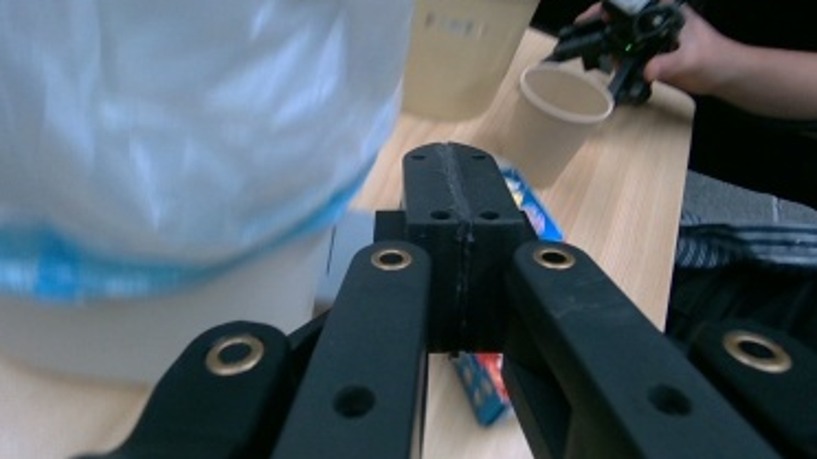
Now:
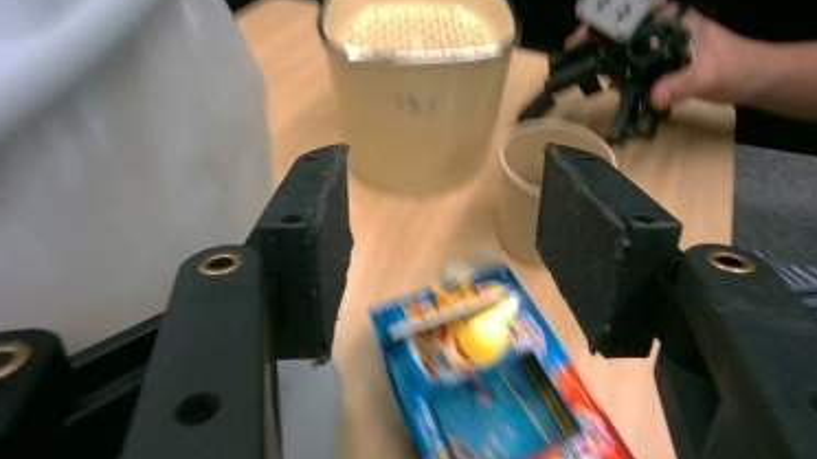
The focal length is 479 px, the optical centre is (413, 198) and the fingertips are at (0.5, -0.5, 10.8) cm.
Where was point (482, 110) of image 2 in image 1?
[503, 48]
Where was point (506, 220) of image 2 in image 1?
[514, 143]
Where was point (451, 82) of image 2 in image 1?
[482, 13]
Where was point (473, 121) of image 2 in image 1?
[493, 58]
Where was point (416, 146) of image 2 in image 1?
[442, 68]
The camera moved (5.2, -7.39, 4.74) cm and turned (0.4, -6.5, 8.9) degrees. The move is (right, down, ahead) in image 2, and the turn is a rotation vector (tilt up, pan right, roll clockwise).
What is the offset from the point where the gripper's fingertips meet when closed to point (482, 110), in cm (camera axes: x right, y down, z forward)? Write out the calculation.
Match in image 1: (503, 48)
Lens distortion: small
Corrected for the turn = (503, 48) rotated by (-0.4, 6.5, -8.9) degrees = (535, 31)
Shift in y = 31 - 110 = -79 px
Pixels from centre = 31 - 198 = -167 px
Depth = (focal length * move down - pixels from centre * move ahead) / shift = (479 * (-7.39) - (-167) * 4.74) / (-79) = (-3539.81 - (-791.58)) / (-79) = -2748.23 / (-79) = 34.8 cm
Right of the camera = (x - centre x) * depth / focal length = (482 - 413) * 34.8 / 479 = 5.0 cm
Down from the camera = (y - centre y) * depth / focal length = (110 - 198) * 34.8 / 479 = -6.4 cm
Offset = (right, down, depth) - fingertips = (5.0, -6.4, 34.8) - (0.5, -0.5, 10.8) = (4.5, -5.9, 24.0) cm
Is that point where the fingertips would close? no
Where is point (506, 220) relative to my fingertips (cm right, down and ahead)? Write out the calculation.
Match in image 1: (514, 143)
Lens distortion: small
Corrected for the turn = (514, 143) rotated by (-0.4, 6.5, -8.9) degrees = (562, 125)
Shift in y = 125 - 220 = -95 px
Pixels from centre = 125 - 198 = -73 px
Depth = (focal length * move down - pixels from centre * move ahead) / shift = (479 * (-7.39) - (-73) * 4.74) / (-95) = (-3539.81 - (-346.02)) / (-95) = -3193.79 / (-95) = 33.6 cm
Right of the camera = (x - centre x) * depth / focal length = (506 - 413) * 33.6 / 479 = 6.5 cm
Down from the camera = (y - centre y) * depth / focal length = (220 - 198) * 33.6 / 479 = 1.5 cm
Offset = (right, down, depth) - fingertips = (6.5, 1.5, 33.6) - (0.5, -0.5, 10.8) = (6.0, 2.0, 22.8) cm
Is that point where the fingertips would close? no
